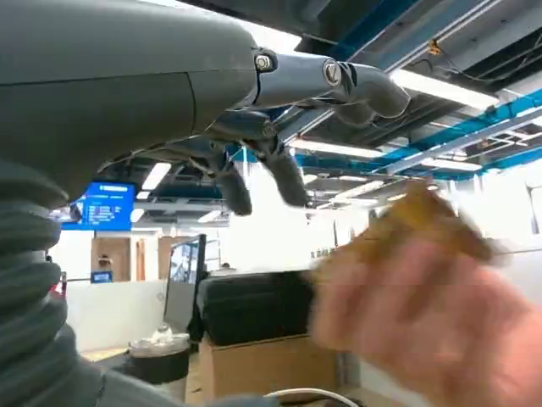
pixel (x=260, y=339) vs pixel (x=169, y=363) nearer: Pixel (x=169, y=363).
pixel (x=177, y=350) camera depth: 21.3 inches.
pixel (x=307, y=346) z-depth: 24.7 inches.
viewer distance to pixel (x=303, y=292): 25.3 inches.
